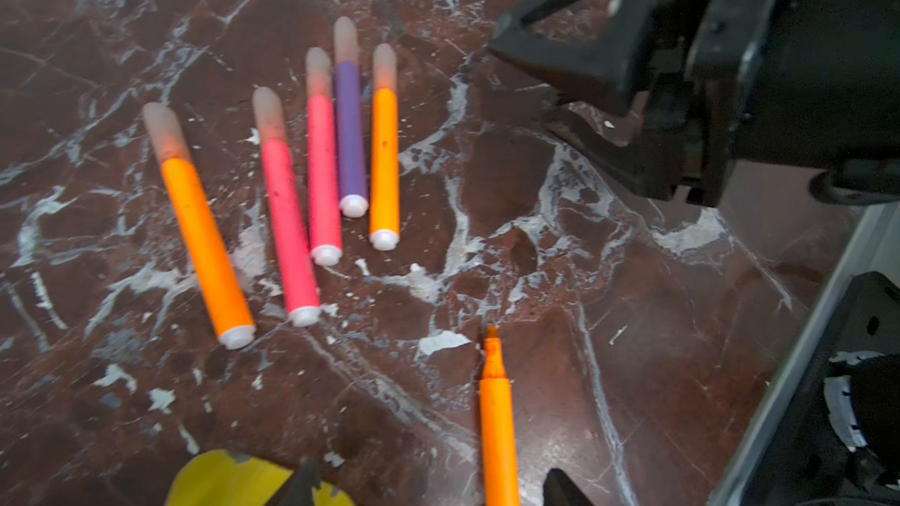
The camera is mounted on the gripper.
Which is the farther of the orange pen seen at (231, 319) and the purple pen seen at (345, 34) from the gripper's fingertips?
purple pen
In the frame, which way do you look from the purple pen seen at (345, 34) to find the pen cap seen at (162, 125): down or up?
down
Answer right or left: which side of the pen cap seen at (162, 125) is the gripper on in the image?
right
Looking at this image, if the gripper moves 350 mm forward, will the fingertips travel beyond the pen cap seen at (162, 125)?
yep
